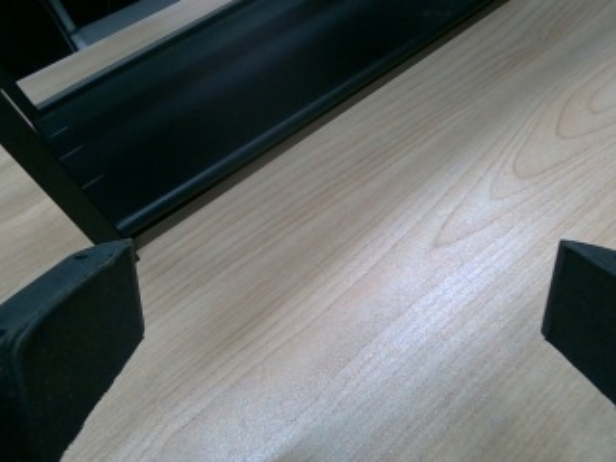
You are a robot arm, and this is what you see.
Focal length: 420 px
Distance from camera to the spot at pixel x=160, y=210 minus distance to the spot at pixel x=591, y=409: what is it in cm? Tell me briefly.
12.6 cm farther.
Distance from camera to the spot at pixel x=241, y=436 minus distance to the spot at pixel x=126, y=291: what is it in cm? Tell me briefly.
8.0 cm farther.
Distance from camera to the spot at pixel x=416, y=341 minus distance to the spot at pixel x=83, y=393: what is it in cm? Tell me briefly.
10.7 cm farther.
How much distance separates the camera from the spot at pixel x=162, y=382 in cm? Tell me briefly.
19.3 cm.
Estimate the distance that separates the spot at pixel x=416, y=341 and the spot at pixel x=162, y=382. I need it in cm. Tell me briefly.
It's about 11.8 cm.
